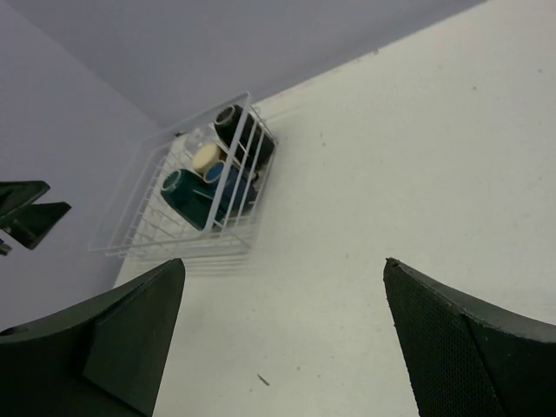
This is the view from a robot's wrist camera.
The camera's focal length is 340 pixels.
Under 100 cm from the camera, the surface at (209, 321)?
yes
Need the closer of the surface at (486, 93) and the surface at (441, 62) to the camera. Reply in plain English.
In the depth comparison of the surface at (486, 93) and the surface at (441, 62), the closer one is the surface at (486, 93).
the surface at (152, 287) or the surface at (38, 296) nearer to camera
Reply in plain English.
Between the surface at (152, 287) and the surface at (38, 296), the lens is nearest to the surface at (152, 287).
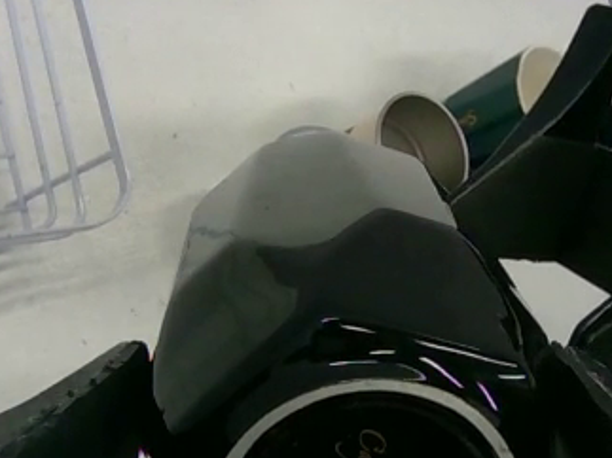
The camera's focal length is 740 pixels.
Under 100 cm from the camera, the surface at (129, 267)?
yes
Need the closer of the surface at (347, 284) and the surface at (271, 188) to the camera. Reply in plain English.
In the depth comparison of the surface at (347, 284) and the surface at (271, 188), the closer one is the surface at (347, 284).
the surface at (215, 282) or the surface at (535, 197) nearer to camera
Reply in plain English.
Between the surface at (215, 282) and the surface at (535, 197), the lens is nearest to the surface at (215, 282).
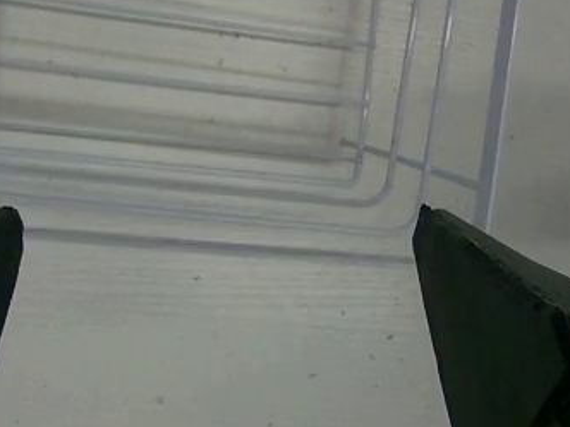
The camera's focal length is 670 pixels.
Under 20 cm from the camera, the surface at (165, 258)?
no
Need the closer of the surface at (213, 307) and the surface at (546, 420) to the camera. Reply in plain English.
In the depth comparison of the surface at (213, 307) and the surface at (546, 420), the closer one is the surface at (546, 420).
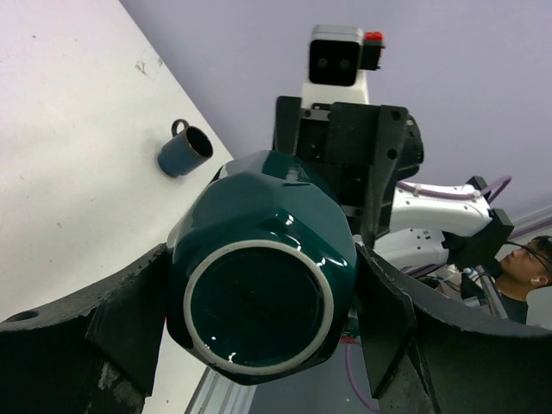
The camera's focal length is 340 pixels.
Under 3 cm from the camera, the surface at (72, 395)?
no
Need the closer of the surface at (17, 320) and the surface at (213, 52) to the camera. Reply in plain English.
In the depth comparison of the surface at (17, 320) and the surface at (213, 52), the closer one is the surface at (17, 320).
